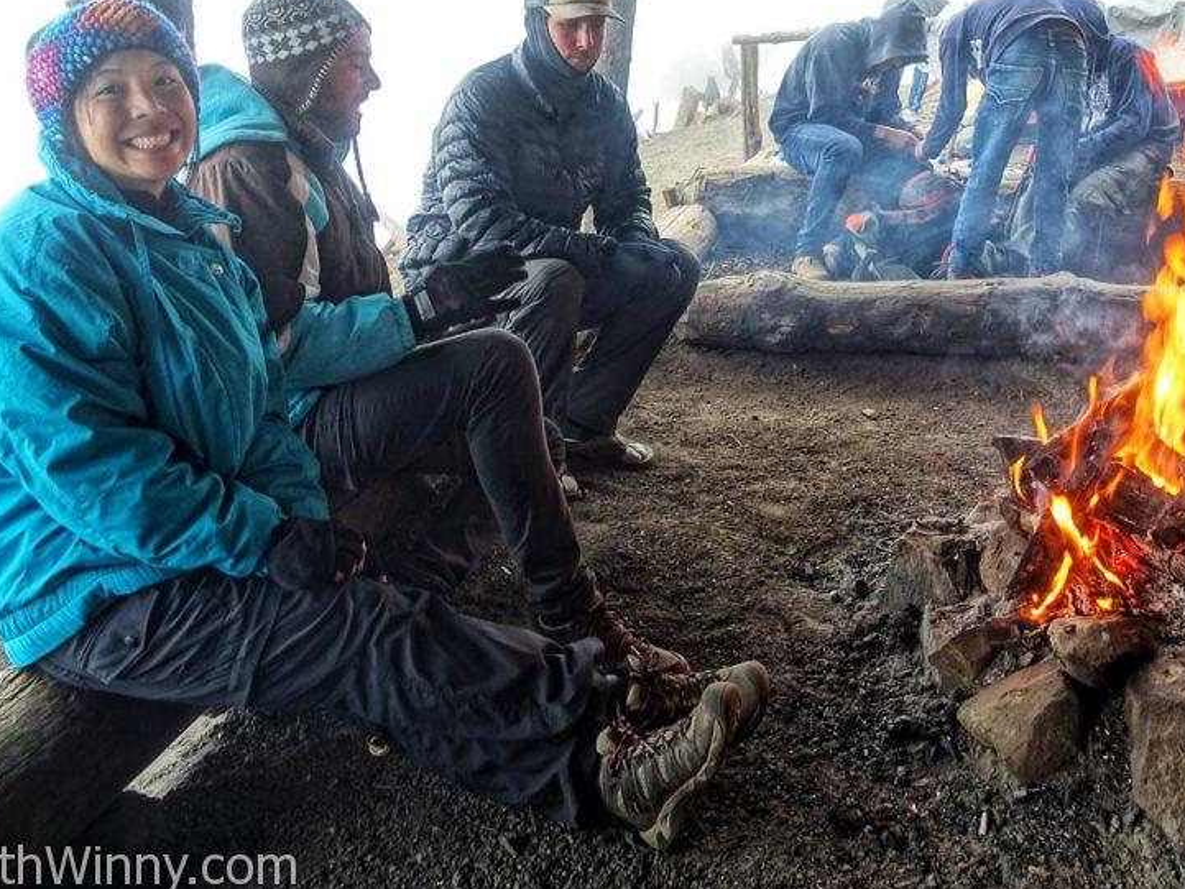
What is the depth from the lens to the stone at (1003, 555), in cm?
259.8
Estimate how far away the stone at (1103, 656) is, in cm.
213.5
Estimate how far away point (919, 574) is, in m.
2.729
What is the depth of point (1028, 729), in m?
2.121
